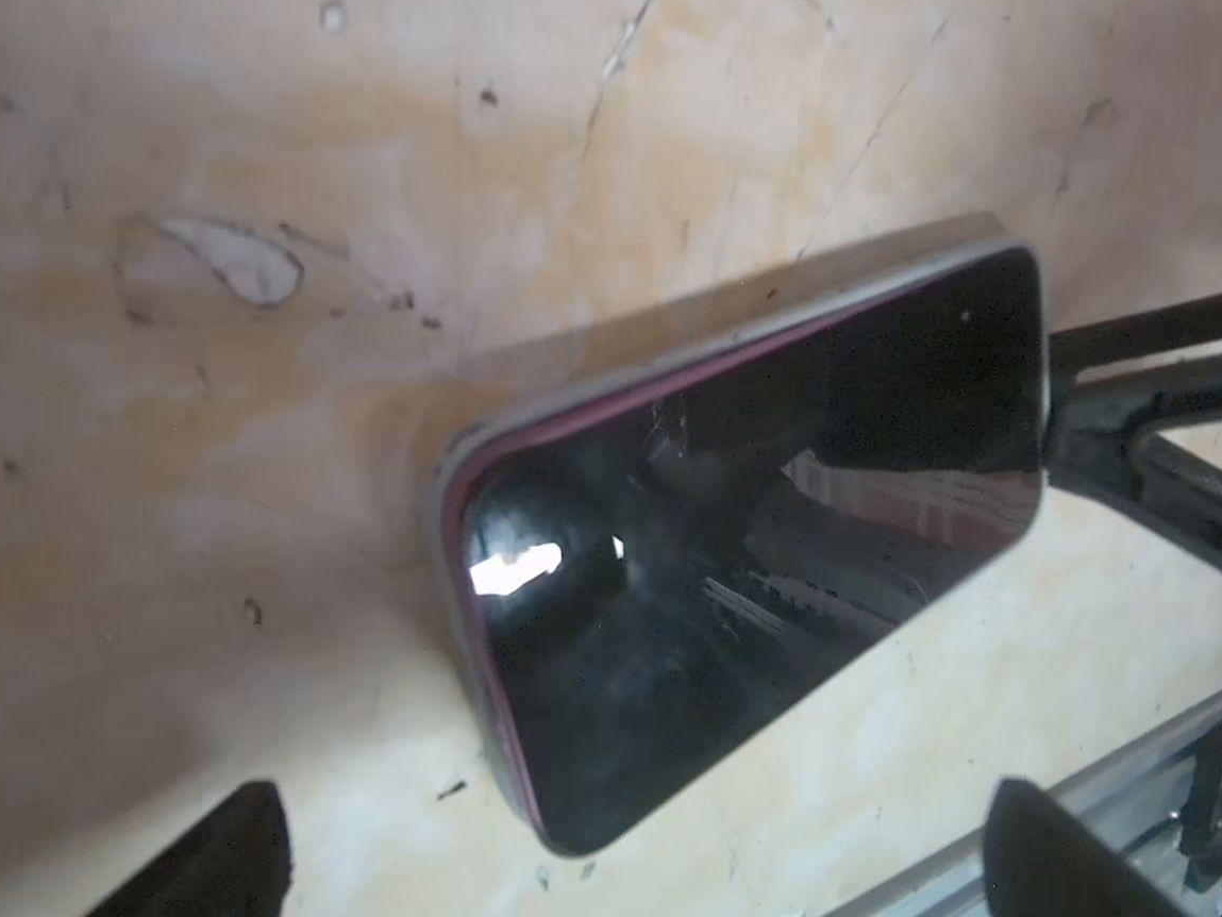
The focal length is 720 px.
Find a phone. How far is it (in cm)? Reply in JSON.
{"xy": [747, 536], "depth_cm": 12.9}
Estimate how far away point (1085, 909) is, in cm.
7.4
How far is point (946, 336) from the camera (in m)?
0.148
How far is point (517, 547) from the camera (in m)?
0.107
